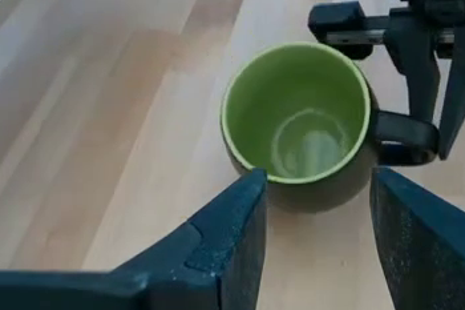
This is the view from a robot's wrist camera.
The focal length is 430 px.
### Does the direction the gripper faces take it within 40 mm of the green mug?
no

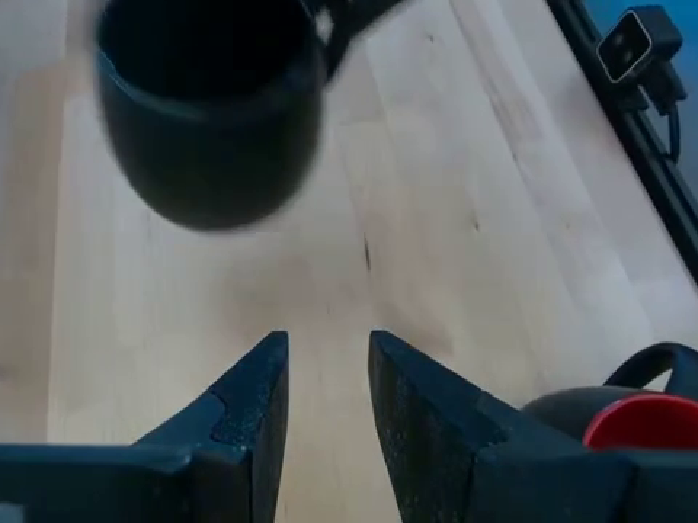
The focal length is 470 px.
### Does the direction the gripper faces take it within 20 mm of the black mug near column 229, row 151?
no

